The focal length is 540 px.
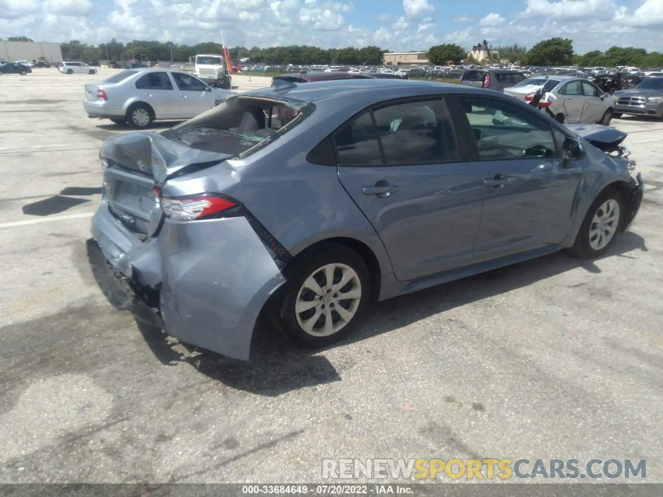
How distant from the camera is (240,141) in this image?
3615 millimetres

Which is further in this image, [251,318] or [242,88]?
[242,88]

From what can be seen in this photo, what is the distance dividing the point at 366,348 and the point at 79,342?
196cm

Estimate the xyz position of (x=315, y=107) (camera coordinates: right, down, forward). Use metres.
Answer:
(-0.11, -0.93, 3.57)

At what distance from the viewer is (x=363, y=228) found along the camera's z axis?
352 cm

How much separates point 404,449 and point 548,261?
10.7 feet

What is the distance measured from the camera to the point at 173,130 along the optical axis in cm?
423

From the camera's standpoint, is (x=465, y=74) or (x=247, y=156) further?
(x=465, y=74)

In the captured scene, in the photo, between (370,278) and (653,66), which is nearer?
(370,278)

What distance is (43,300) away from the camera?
430cm

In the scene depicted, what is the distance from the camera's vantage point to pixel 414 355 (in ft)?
11.9

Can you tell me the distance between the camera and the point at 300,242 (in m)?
3.23

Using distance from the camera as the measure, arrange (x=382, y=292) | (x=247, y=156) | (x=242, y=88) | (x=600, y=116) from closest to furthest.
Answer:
(x=247, y=156) < (x=382, y=292) < (x=600, y=116) < (x=242, y=88)

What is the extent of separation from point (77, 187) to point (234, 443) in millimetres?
6326

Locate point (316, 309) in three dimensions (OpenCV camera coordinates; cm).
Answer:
(-10, 40, 352)

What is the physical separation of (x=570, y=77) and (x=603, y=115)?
2159mm

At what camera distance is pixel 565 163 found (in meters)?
4.69

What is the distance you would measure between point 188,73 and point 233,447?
50.1 ft

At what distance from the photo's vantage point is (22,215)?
6.49m

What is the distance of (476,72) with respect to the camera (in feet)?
67.1

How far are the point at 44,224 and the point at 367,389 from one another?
463cm

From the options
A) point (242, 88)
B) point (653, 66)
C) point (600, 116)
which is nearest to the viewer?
point (600, 116)

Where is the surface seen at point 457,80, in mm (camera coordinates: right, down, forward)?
(8329, -11109, 35906)
